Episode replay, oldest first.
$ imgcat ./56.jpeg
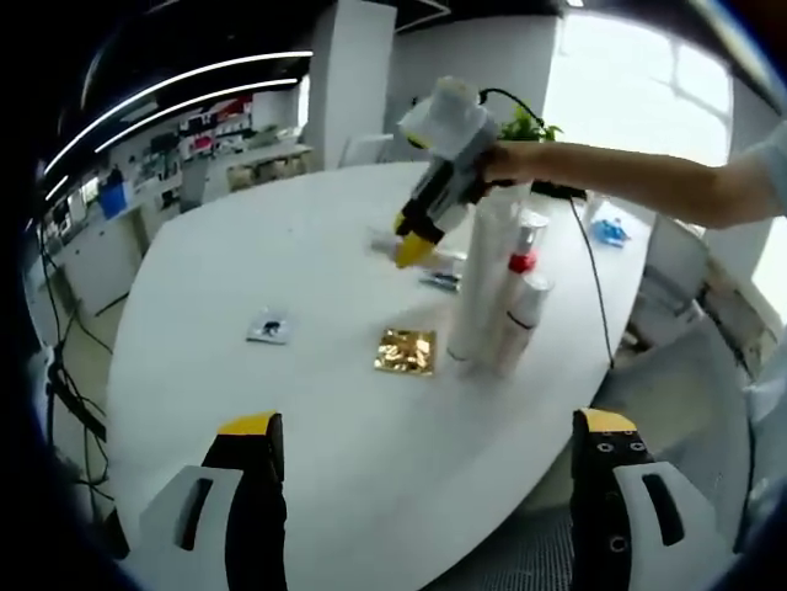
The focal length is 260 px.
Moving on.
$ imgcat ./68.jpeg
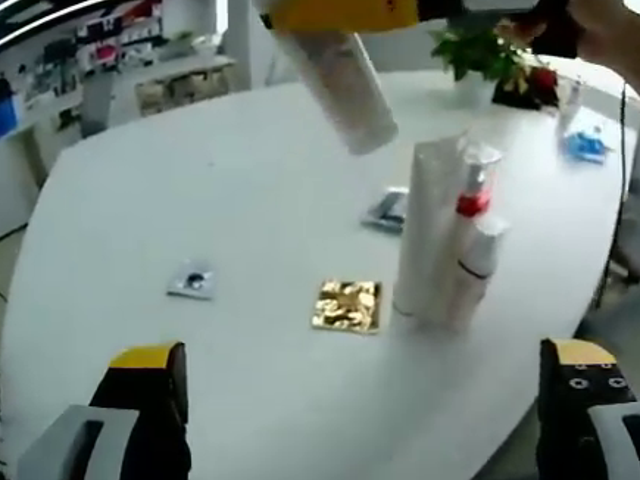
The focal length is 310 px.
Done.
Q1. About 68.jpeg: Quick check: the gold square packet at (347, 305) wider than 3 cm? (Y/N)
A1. Y

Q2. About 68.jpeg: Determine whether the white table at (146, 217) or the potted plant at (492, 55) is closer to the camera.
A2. the white table

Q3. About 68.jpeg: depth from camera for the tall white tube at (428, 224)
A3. 20.0 cm

